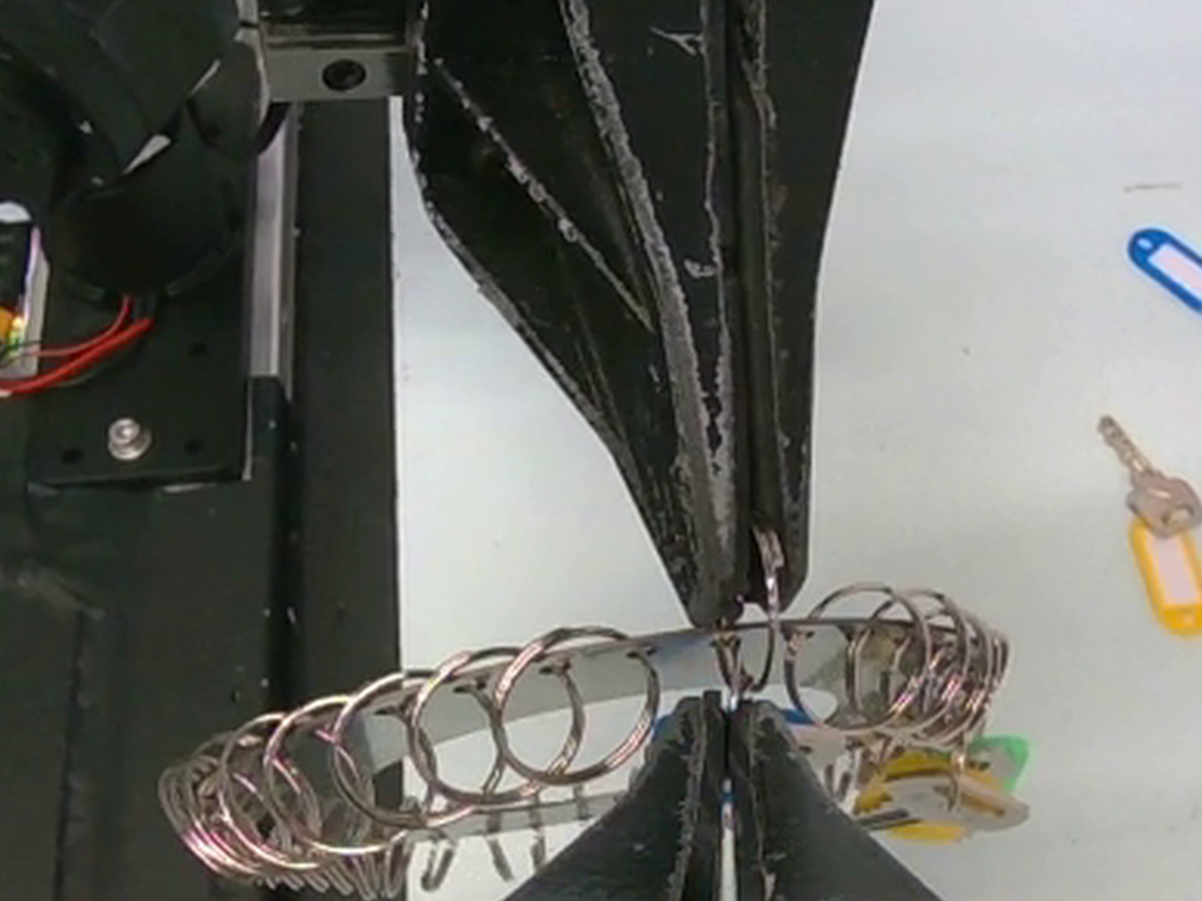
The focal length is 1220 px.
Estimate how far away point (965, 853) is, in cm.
38.9
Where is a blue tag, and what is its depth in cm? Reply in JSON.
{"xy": [1197, 283], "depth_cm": 48.7}
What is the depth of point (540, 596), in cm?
41.3
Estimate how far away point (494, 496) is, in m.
0.43
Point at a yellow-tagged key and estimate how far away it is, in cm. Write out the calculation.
Pixel: (1169, 561)
Edges: (1161, 536), (1191, 633)
Size in pixels = sqrt((1191 - 1161)^2 + (633 - 536)^2) = 102 px
Physical size: about 3.7 cm
Distance from the camera = focal length * physical size / size in pixels = 1220 * 3.7 / 102 = 44.3 cm
